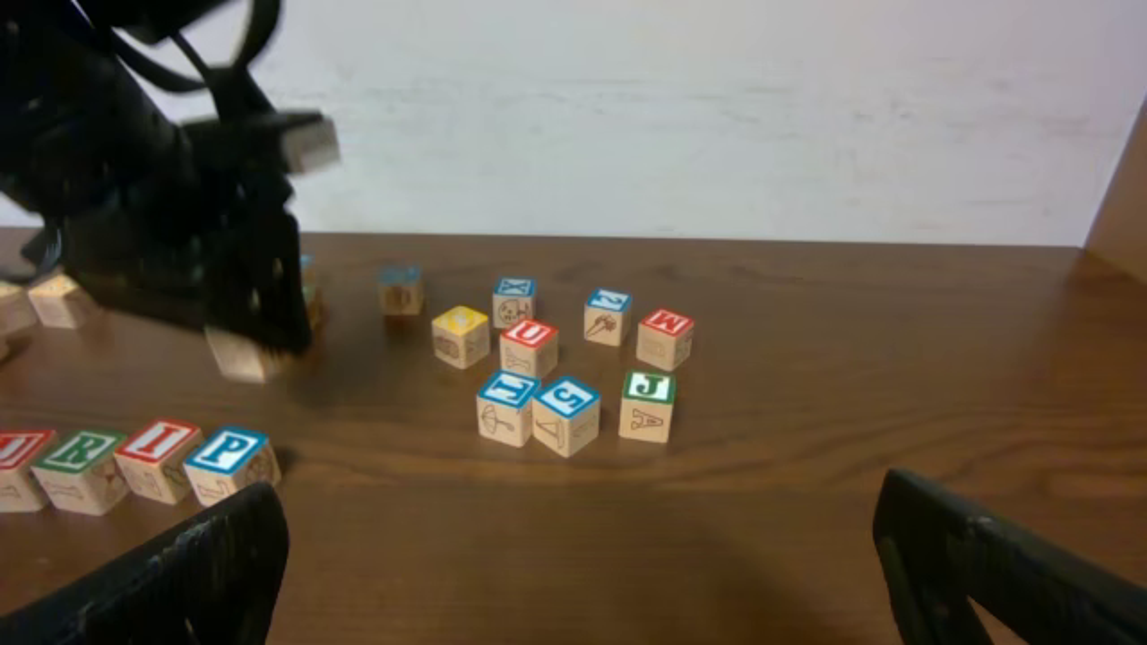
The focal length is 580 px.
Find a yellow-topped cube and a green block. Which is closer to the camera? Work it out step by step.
Yellow-topped cube: at (459, 328), depth ≈ 40.5 cm
Green block: at (651, 387), depth ≈ 35.2 cm
Comparison: 35.2 < 40.5
Closer: green block
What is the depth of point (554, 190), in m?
0.604
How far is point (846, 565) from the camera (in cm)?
28.4
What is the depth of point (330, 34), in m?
0.529
